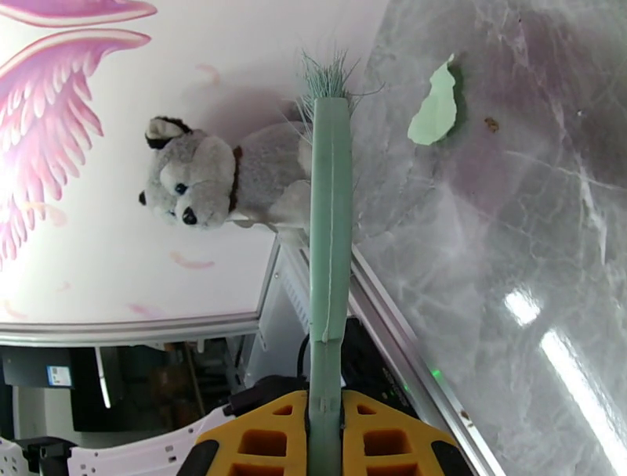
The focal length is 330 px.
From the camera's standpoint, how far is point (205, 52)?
0.311m

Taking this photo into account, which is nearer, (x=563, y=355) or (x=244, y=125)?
(x=563, y=355)

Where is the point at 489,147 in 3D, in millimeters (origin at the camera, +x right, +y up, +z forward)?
(117, 64, 202)

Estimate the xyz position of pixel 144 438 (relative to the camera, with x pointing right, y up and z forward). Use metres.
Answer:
(-1.863, -2.100, 2.574)

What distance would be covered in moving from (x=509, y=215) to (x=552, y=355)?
99 mm

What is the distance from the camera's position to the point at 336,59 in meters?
0.370

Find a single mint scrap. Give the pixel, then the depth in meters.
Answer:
[435, 109], 0.244 meters

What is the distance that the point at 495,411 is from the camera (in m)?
0.194

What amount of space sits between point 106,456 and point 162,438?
0.214 ft

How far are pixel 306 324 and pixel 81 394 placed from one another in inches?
144.55

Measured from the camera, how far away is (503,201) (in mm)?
196

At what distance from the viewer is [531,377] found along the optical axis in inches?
6.75

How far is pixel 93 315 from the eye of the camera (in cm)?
48.4

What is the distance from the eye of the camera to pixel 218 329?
0.606 m

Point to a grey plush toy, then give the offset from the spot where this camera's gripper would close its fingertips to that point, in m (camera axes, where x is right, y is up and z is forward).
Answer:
(211, 179), offset (-0.107, 0.106, 0.210)

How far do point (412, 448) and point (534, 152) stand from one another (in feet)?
0.621

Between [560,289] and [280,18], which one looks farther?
[280,18]

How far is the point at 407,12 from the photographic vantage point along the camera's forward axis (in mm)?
254

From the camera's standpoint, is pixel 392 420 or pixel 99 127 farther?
pixel 99 127
